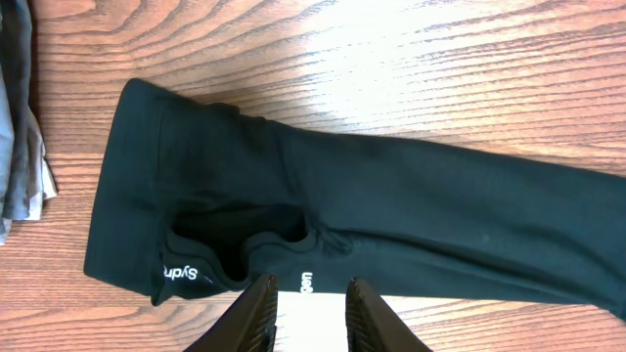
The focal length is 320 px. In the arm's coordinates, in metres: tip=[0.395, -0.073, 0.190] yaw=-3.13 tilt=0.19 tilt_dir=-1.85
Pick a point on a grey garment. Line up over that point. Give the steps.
Grey garment: at (16, 30)
Where the gripper would land: (301, 158)
Error right in the picture: about -0.204 m
Error up in the picture: about 0.094 m
Picture right, in the arm's axes = (cos(yaw), sin(yaw)) = (cos(-3.13), sin(-3.13)) = (-1.000, -0.012)
Picture up, in the arm's axes = (-sin(yaw), cos(yaw)) = (0.012, -1.000)
Move = error right * picture right + error up * picture up = -0.204 * (-1.000, -0.012) + 0.094 * (0.012, -1.000) = (0.205, -0.092) m
Goal = tip + move = (0.395, -0.073) + (0.205, -0.092) = (0.600, -0.165) m
Length of the move = sqrt(0.205^2 + (-0.092)^2) = 0.225 m
Lined up already (within 0.02 m)? 0.225 >= 0.02, so no
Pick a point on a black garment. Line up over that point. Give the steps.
Black garment: at (240, 197)
Where the gripper would land: (301, 158)
Error right in the picture: about -0.052 m
Error up in the picture: about -0.032 m
Picture right, in the arm's axes = (cos(yaw), sin(yaw)) = (cos(-3.13), sin(-3.13)) = (-1.000, -0.012)
Picture up, in the arm's axes = (-sin(yaw), cos(yaw)) = (0.012, -1.000)
Move = error right * picture right + error up * picture up = -0.052 * (-1.000, -0.012) + (-0.032) * (0.012, -1.000) = (0.052, 0.033) m
Goal = tip + move = (0.395, -0.073) + (0.052, 0.033) = (0.447, -0.040) m
Length of the move = sqrt(0.052^2 + 0.033^2) = 0.062 m
Lined up already (within 0.02 m)? 0.062 >= 0.02, so no
